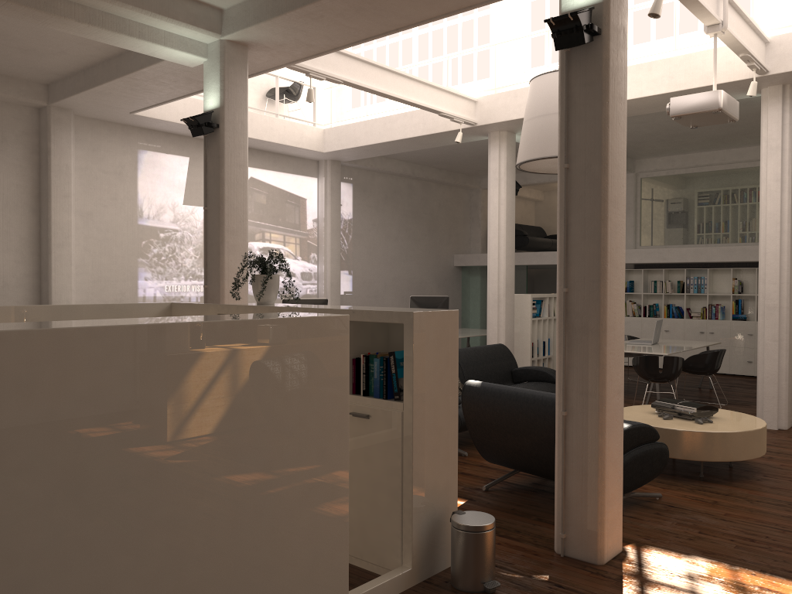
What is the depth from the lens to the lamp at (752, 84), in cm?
910.8
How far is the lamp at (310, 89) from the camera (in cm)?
951.2
